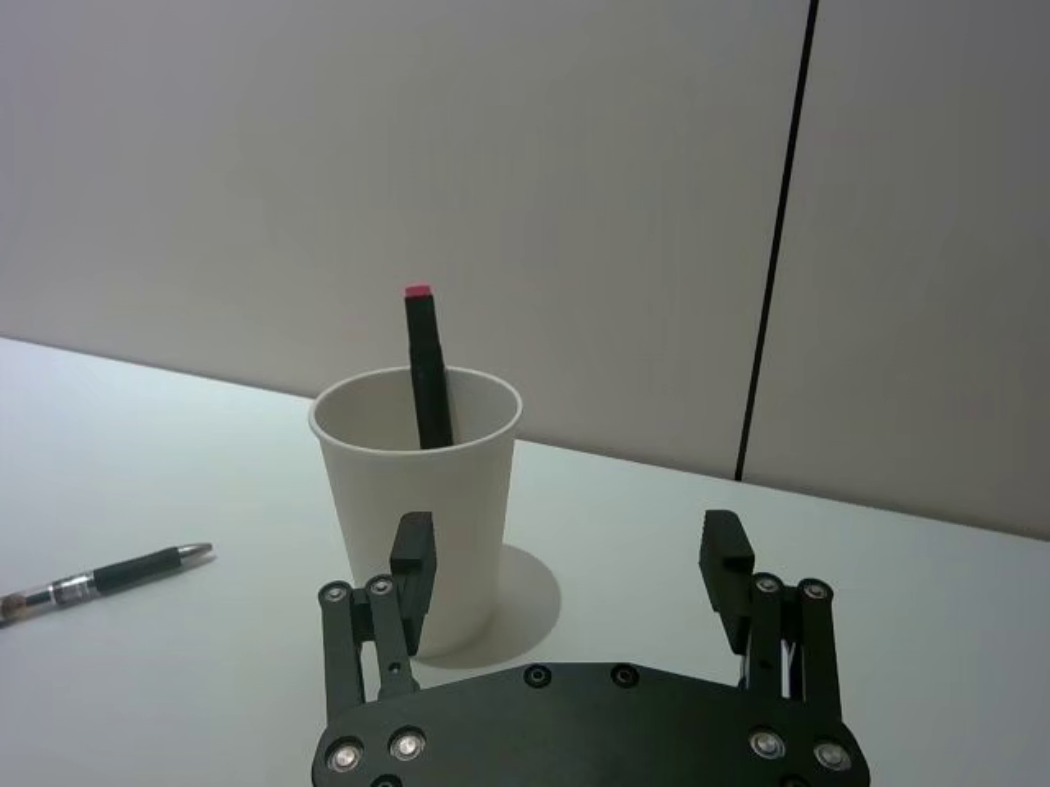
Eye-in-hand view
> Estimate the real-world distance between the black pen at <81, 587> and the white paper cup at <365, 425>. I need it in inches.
7
